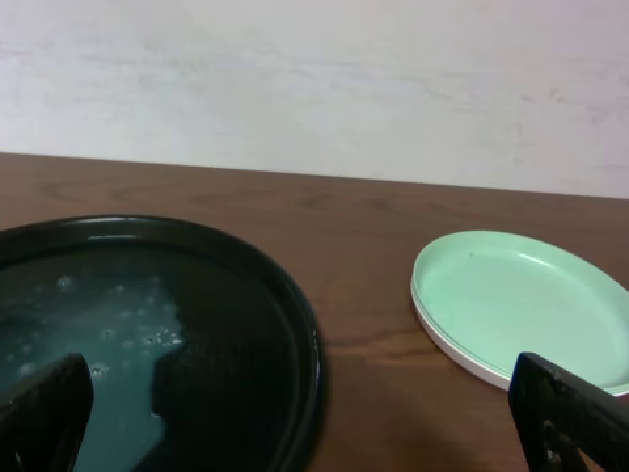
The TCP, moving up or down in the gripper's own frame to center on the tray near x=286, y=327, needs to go 6 inches down.
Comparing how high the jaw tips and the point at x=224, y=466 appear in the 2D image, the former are higher.
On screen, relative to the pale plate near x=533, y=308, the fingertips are lower.
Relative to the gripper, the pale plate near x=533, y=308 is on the right.
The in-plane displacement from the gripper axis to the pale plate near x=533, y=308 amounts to 8 inches to the right and 6 inches down.
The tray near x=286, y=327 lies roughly 10 inches from the fingertips.
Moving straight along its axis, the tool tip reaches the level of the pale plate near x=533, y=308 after 10 inches.
